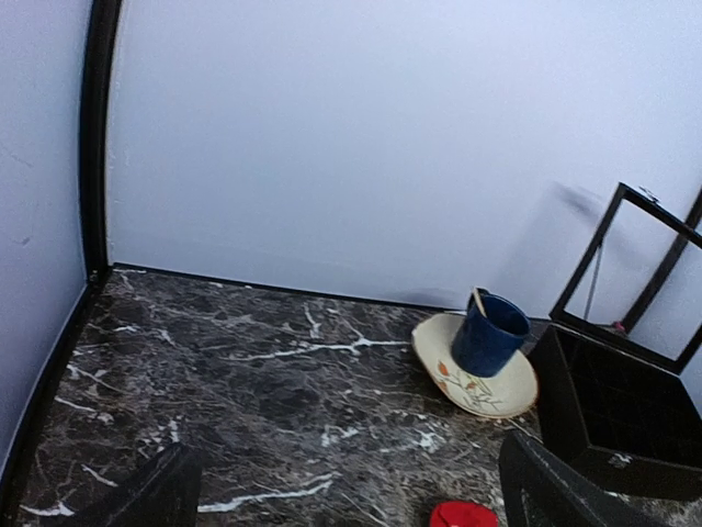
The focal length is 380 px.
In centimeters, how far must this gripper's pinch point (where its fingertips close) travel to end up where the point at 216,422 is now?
29.1

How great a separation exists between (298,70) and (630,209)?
2.176 feet

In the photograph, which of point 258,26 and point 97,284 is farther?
point 97,284

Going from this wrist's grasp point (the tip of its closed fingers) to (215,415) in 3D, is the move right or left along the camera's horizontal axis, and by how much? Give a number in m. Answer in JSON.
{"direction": "left", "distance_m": 0.127}

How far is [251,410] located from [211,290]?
0.640 ft

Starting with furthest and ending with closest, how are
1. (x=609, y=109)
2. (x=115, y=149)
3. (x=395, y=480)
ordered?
(x=609, y=109) → (x=115, y=149) → (x=395, y=480)

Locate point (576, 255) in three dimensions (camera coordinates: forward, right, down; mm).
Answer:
(634, 454, -19)

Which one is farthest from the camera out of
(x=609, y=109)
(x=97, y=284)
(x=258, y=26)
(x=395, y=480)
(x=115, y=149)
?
(x=609, y=109)

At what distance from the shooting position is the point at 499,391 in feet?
1.525

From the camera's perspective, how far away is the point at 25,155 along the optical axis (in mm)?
251

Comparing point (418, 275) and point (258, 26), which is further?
point (418, 275)

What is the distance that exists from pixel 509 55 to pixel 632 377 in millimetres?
567

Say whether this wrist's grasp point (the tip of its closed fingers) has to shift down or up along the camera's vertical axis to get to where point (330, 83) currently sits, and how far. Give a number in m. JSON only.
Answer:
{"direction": "up", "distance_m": 0.266}

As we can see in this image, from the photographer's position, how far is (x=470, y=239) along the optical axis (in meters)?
0.575

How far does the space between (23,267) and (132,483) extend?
0.349m

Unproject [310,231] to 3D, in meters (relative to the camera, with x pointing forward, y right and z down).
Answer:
(0.523, -0.043, -0.047)

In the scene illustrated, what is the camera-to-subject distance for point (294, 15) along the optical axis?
14.19 inches

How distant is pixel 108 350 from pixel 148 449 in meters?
0.131

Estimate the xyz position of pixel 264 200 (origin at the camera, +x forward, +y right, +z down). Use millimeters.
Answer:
(485, -101, -85)

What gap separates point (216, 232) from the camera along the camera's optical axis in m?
0.500

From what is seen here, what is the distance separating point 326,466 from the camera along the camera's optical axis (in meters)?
0.328

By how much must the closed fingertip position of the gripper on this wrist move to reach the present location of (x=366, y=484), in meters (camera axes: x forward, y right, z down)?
(0.230, 0.022, 0.159)

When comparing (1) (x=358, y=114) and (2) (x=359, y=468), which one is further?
(1) (x=358, y=114)

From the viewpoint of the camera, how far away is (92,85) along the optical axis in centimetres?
33.1

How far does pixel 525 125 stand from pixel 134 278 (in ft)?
1.942

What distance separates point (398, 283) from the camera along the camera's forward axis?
599 millimetres

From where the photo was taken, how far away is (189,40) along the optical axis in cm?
35.4
